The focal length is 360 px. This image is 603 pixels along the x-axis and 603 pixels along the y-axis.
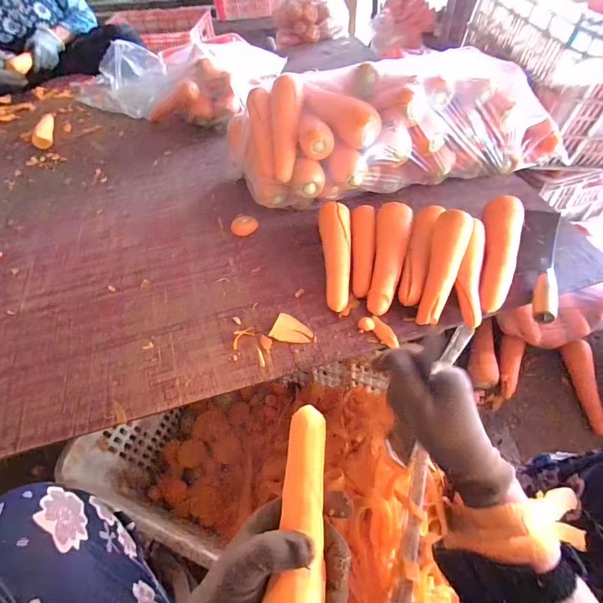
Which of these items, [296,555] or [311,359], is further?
[311,359]

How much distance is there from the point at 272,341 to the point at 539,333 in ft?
2.109

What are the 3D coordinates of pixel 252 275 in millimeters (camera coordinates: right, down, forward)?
(-85, -45, 629)

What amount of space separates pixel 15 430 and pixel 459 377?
0.554 metres

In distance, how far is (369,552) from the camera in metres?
0.490

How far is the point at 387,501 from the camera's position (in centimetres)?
51.6

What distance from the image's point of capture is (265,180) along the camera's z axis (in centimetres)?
61.9

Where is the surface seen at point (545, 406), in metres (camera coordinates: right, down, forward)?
(0.550, 0.236, 0.811)

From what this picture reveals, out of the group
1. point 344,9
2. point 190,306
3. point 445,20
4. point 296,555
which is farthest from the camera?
point 445,20

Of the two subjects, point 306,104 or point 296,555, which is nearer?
point 296,555

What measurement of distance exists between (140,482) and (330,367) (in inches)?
17.48

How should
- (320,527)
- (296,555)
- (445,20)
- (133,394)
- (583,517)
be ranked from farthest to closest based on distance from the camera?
(445,20) → (133,394) → (583,517) → (320,527) → (296,555)

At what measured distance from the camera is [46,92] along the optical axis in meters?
1.092

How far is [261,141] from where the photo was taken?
0.620 m

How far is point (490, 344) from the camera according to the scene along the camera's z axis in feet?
2.822

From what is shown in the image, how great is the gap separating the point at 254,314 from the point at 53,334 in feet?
1.051

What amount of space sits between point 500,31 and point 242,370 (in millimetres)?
977

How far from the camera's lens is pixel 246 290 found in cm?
60.9

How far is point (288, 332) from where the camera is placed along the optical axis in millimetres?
544

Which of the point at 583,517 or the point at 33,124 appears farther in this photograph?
the point at 33,124

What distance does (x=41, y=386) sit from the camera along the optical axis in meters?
0.520

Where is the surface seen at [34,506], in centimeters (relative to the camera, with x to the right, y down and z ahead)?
(-25.2, 19.4, 34.1)

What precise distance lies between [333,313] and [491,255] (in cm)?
27.4
